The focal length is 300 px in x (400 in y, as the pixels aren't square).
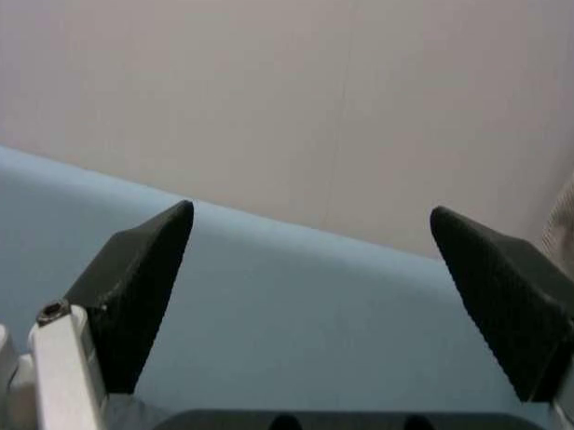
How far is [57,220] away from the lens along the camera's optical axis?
1.202ft

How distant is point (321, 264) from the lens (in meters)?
0.338

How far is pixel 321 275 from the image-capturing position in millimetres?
343

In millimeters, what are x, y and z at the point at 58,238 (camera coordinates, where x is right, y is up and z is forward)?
(-282, -22, 368)

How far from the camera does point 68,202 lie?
0.365 m

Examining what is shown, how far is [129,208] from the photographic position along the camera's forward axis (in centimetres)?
35.9

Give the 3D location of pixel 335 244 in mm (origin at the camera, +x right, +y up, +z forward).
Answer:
(55, -25, 341)

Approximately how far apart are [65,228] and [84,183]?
0.046 meters

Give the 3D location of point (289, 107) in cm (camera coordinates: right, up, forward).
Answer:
(0.5, 15.6, 58.6)

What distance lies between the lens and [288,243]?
34.0 centimetres

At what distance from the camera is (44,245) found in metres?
0.374

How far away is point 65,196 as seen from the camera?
36.6 cm

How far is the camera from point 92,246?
1.184ft
